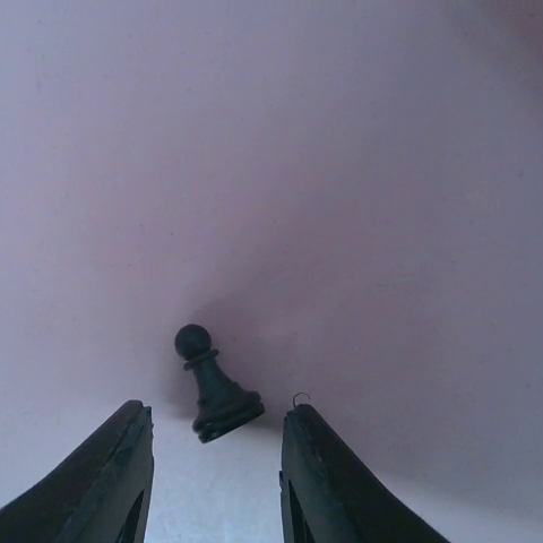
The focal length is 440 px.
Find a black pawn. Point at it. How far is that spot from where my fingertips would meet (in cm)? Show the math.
Where the fingertips would meet: pixel (221, 427), depth ≈ 9.5 cm
Black pawn: pixel (227, 406), depth ≈ 9.5 cm
Forward = object depth - fingertip depth = 9.5 - 9.5 = 0.0 cm
Right of the fingertips ≈ 0.1 cm
Down from the fingertips ≈ -0.5 cm
Total distance = √(forward² + right² + down²) = √(0.0² + 0.1² + (-0.5)²) = 0.5 cm
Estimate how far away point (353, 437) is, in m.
0.096
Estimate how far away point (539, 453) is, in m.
0.087
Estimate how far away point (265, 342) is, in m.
0.099
